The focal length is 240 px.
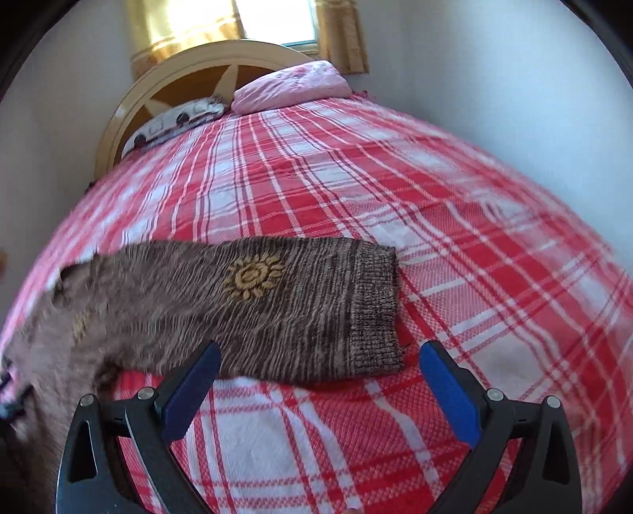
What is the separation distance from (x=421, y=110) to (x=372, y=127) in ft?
4.89

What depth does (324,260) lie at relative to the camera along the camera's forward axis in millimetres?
207

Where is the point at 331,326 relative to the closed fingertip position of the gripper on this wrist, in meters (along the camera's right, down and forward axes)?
(0.006, -0.002, 0.021)

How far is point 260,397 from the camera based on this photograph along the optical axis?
0.418 ft

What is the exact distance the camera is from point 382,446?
98 mm

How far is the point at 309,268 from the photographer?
0.662 feet

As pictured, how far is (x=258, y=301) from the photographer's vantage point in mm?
180

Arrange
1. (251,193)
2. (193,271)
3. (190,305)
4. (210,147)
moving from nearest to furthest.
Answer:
(190,305) < (193,271) < (251,193) < (210,147)

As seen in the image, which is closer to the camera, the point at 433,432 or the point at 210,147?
the point at 433,432

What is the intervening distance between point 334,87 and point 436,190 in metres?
0.97

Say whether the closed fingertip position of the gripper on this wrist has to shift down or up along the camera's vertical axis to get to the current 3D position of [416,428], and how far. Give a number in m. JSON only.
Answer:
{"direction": "down", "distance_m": 0.045}

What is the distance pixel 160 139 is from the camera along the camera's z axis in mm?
948

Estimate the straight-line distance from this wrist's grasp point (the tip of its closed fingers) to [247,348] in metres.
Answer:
0.05

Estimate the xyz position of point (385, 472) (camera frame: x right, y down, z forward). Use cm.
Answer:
(3.3, 10.1, 8.7)

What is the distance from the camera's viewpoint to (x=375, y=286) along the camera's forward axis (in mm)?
177

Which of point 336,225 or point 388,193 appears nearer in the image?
point 336,225

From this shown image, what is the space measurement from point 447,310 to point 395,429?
9.3cm

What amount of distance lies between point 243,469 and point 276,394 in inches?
2.06

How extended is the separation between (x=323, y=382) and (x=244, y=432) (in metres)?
0.06

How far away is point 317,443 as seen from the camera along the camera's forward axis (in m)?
0.10

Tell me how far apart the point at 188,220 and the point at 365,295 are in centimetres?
27.6

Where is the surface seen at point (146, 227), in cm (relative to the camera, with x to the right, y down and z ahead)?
(-28.5, -7.5, 32.1)

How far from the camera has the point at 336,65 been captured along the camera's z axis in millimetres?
1125

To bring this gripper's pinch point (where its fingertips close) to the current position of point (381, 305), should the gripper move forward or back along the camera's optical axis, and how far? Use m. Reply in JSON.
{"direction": "forward", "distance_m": 0.029}

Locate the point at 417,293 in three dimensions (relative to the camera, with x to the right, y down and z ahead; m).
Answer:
(0.075, 0.016, 0.174)

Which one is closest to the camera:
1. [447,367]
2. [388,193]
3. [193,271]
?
[447,367]

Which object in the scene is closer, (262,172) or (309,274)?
(309,274)
